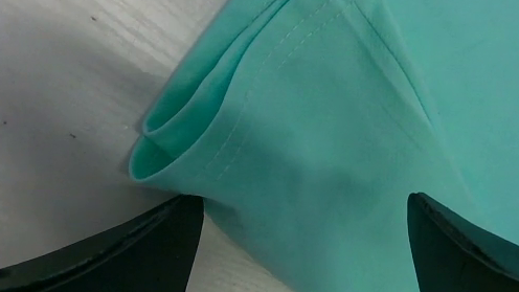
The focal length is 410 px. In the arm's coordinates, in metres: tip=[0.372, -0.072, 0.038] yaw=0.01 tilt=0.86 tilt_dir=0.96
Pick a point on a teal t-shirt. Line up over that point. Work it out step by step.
Teal t-shirt: at (451, 48)
Going straight down, the gripper lands at: (275, 183)
Error right in the picture ≈ 0.100 m
Error up in the picture ≈ 0.055 m
Picture right, in the arm's axes = (cos(yaw), sin(yaw)) = (cos(0.01), sin(0.01)) = (1.000, 0.010)
Picture up, in the arm's axes = (-sin(yaw), cos(yaw)) = (-0.010, 1.000)
Move = error right × picture right + error up × picture up = 0.100 × (1.000, 0.010) + 0.055 × (-0.010, 1.000) = (0.099, 0.056) m
Goal = tip + move = (0.372, -0.072) + (0.099, 0.056) = (0.471, -0.016) m
Distance to move = √(0.099² + 0.056²) = 0.114 m
Already lined up (within 0.02 m)? 0.114 ≥ 0.02, so no
